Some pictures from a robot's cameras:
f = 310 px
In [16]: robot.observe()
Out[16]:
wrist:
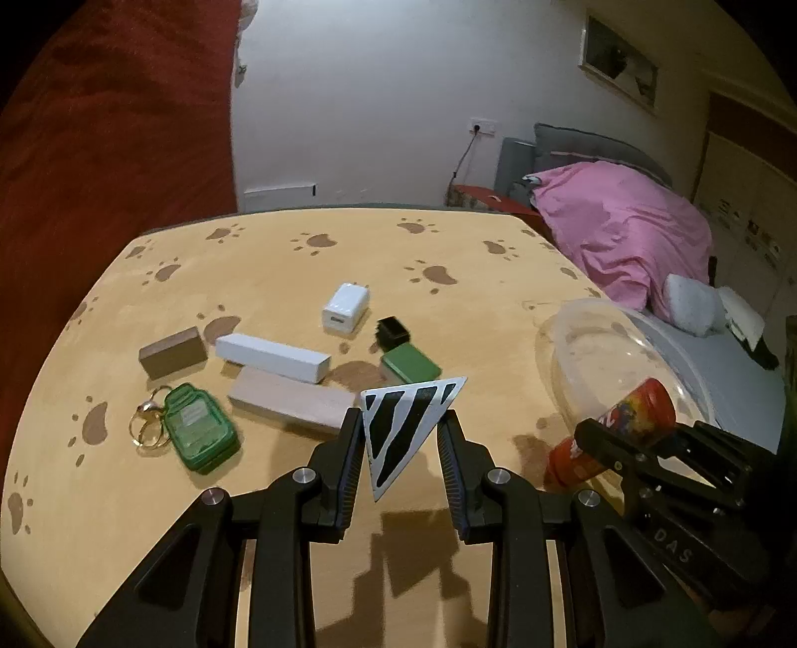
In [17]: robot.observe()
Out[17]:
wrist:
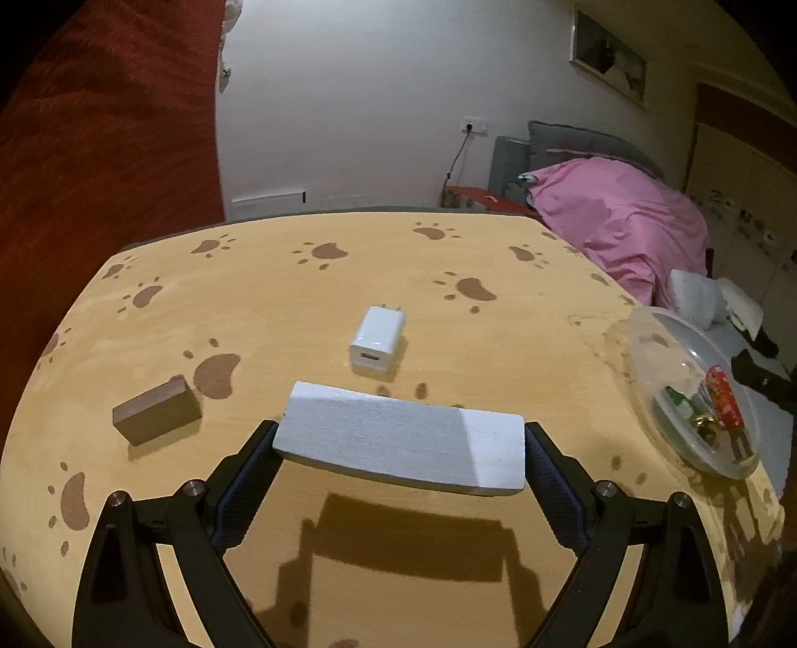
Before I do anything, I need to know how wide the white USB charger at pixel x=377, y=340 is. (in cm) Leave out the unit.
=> 3.0
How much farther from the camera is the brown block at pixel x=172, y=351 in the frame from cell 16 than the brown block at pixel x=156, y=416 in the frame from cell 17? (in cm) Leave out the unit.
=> 6.0
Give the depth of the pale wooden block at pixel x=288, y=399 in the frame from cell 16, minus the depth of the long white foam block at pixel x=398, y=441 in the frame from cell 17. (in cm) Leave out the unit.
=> 9.5
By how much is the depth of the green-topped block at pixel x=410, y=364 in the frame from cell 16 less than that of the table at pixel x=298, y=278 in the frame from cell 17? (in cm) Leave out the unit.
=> 6.0
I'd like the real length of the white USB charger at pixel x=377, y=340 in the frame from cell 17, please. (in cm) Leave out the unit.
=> 4.9
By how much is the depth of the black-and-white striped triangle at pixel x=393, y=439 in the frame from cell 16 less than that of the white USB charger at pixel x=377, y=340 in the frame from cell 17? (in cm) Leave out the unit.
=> 9.9
